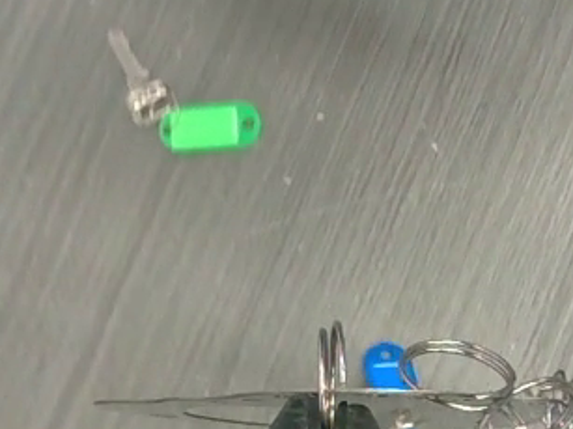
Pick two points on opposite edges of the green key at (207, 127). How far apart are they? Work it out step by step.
Actual size ≈ 4.9 cm
Edges: (159, 131), (260, 123)
Size in pixels = √((260 − 159)² + (131 − 123)²) = 101 px
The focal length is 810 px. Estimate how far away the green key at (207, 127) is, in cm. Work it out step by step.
Distance from the camera = focal length × actual size / size in pixels = 810 × 4.9 / 101 = 39.3 cm
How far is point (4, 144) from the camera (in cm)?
39.8
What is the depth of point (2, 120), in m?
0.399
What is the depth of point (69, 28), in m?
0.401
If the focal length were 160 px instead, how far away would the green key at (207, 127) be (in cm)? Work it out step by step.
Distance from the camera = focal length × actual size / size in pixels = 160 × 4.9 / 101 = 7.8 cm
